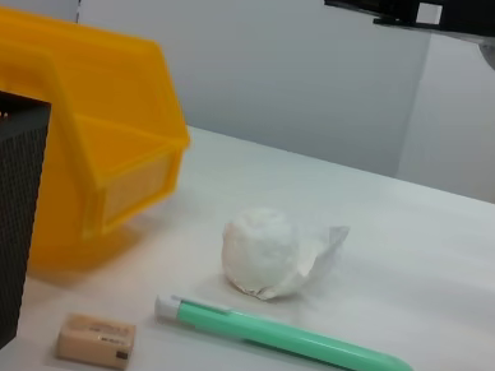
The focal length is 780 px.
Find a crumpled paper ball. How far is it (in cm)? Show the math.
Location: (268, 254)
Endpoints: (222, 243), (321, 267)
Apparent size = √((321 - 222)² + (267 - 243)²) = 102 px
Real size ≈ 5.6 cm
Depth = focal length × real size / apparent size = 780 × 5.6 / 102 = 42.8 cm
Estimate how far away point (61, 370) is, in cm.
33.1
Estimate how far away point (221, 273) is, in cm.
46.0
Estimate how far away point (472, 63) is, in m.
2.63
